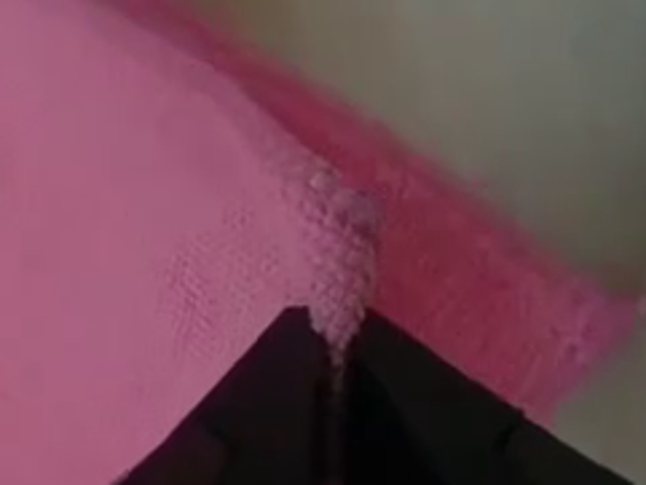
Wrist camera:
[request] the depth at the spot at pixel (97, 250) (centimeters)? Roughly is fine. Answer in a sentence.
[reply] The camera is separated from the spot at pixel (97, 250) by 18 cm.
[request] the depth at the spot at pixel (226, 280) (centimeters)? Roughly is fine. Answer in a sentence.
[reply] The camera is separated from the spot at pixel (226, 280) by 17 cm.
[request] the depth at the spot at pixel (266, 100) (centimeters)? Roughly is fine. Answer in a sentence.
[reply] The camera is separated from the spot at pixel (266, 100) by 17 cm.
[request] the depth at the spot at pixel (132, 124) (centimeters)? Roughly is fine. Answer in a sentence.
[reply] The camera is separated from the spot at pixel (132, 124) by 17 cm.
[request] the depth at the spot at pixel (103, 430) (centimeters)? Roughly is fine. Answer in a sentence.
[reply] The camera is separated from the spot at pixel (103, 430) by 18 cm.
